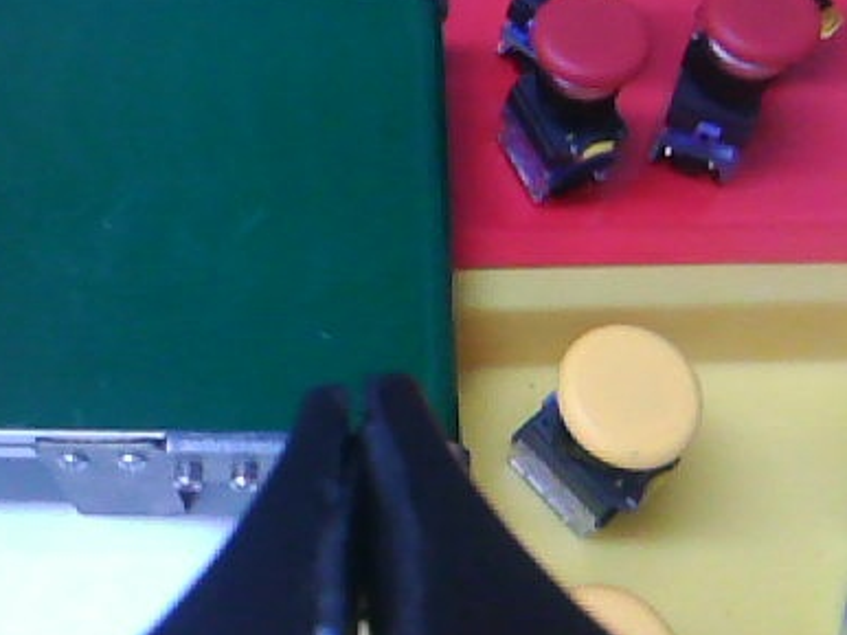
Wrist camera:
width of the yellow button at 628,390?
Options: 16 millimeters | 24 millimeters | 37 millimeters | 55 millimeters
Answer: 37 millimeters
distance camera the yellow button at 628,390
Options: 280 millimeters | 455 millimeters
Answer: 280 millimeters
